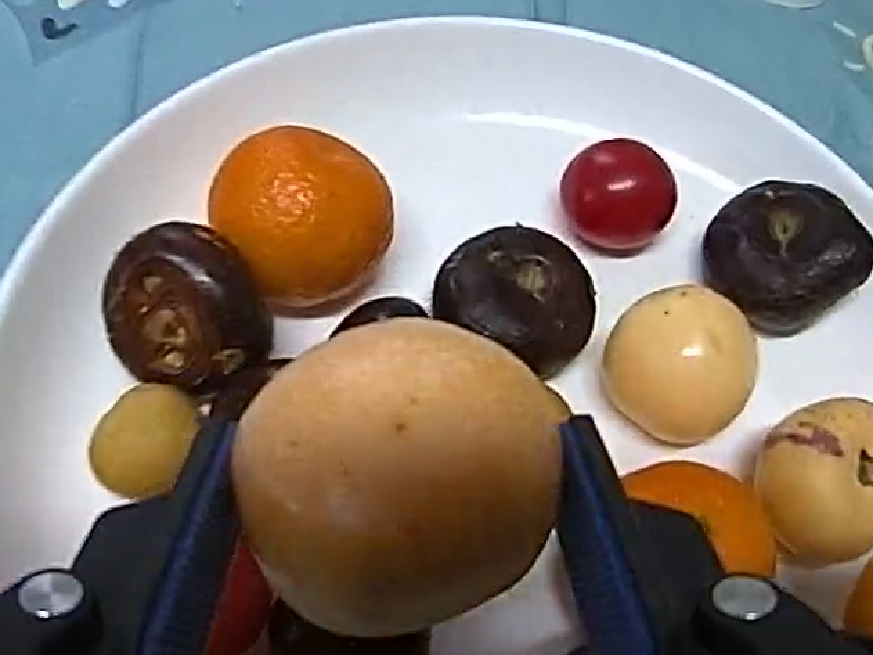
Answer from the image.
### If the tomato located at (x=620, y=191) slid into the large round tan-yellow fruit located at (x=397, y=465), which way would the large round tan-yellow fruit located at (x=397, y=465) get knocked from the camera's view, right or left?
(A) right
(B) left
(B) left

### If the large round tan-yellow fruit located at (x=397, y=465) should be pushed toward the tomato located at (x=620, y=191), do the fingers go on its left or right side in the camera image?
(A) right
(B) left
(B) left

### Does the tomato located at (x=620, y=191) fail to be farther from the camera than the large round tan-yellow fruit located at (x=397, y=465)?
(A) no
(B) yes
(A) no

### Which of the tomato located at (x=620, y=191) or the large round tan-yellow fruit located at (x=397, y=465) would a ball rolled straight from the camera at constant speed take longer to hit, if aimed at each in turn?
(A) the large round tan-yellow fruit
(B) the tomato
(B) the tomato

